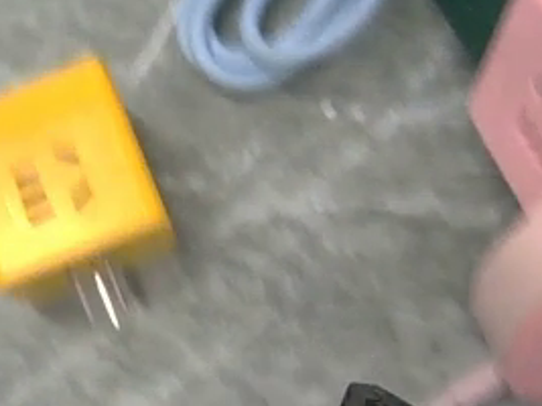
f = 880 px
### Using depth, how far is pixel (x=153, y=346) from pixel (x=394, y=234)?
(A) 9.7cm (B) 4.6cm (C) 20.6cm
A

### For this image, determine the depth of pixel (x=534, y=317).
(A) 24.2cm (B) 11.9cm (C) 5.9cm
A

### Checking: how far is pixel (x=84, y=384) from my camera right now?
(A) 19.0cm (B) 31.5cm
B

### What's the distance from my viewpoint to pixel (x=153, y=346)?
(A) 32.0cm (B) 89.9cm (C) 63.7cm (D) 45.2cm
A

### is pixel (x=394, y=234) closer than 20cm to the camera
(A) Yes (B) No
B

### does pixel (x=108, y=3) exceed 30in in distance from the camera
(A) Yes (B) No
B

